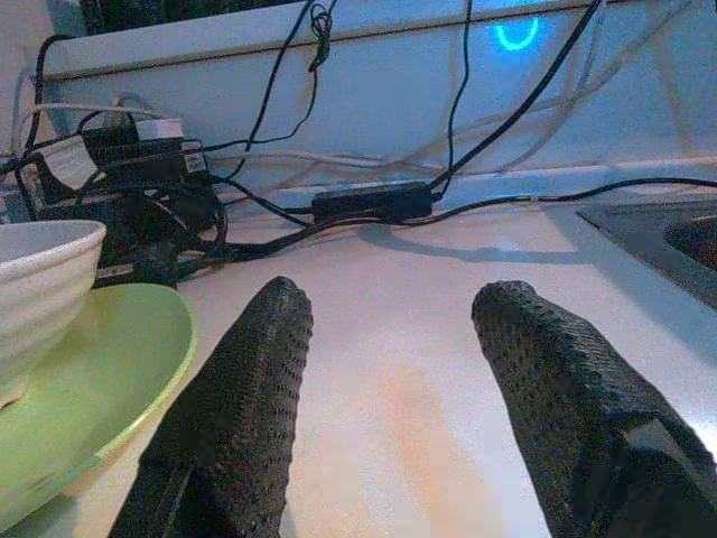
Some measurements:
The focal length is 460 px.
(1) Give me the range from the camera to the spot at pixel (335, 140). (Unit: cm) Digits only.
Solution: 53.8
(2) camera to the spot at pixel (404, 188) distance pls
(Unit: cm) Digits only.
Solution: 50.0
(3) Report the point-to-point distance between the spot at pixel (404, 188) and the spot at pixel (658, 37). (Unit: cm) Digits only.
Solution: 29.8
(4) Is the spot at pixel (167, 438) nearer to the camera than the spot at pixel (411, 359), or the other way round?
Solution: spot at pixel (167, 438)
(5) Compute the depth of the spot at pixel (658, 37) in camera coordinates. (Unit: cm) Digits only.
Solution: 45.7
